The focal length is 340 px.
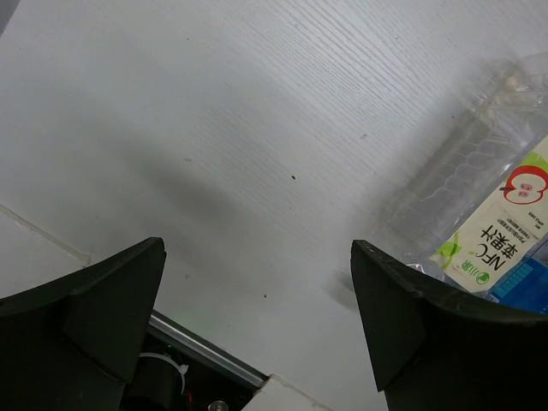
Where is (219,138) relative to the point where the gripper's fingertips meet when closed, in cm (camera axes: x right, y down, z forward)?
(-3.3, -7.3, 11.8)

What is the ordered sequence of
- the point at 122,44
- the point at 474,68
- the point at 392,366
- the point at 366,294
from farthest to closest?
1. the point at 474,68
2. the point at 122,44
3. the point at 366,294
4. the point at 392,366

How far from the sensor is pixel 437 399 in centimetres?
7.6

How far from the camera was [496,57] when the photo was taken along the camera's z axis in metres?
0.26

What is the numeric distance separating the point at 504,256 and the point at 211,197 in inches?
8.54

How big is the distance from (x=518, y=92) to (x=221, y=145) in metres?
0.25

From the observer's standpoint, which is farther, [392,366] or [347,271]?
[347,271]

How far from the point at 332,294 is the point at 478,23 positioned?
0.824 feet

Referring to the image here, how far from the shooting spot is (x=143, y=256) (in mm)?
127

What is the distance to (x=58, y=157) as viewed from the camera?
26.4 cm

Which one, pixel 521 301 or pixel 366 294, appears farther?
pixel 521 301

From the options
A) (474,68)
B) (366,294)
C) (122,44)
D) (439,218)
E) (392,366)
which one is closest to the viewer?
(392,366)

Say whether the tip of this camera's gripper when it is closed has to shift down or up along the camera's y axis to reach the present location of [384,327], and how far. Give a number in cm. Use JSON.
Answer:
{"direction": "down", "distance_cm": 2.1}

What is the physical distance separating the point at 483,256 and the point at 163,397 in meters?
0.26

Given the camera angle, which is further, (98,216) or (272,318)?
(272,318)

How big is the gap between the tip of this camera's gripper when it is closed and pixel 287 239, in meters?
0.15

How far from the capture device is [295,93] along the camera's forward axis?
261mm

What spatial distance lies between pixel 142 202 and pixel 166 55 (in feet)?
0.38

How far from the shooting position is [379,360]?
0.11 meters

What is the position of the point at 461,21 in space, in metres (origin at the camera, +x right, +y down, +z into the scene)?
(0.148, -0.142, 0.253)

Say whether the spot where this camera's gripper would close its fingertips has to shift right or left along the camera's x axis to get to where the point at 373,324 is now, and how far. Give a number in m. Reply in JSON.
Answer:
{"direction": "right", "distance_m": 0.043}

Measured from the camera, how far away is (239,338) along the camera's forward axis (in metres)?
0.32

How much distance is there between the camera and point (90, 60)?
0.24 metres

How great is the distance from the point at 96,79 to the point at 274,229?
7.15 inches

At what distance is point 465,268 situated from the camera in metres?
0.22

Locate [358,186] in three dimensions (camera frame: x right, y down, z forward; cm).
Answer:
(7.7, -1.9, 28.6)

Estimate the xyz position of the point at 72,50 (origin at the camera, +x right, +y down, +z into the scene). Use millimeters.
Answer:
(-142, -116, 242)
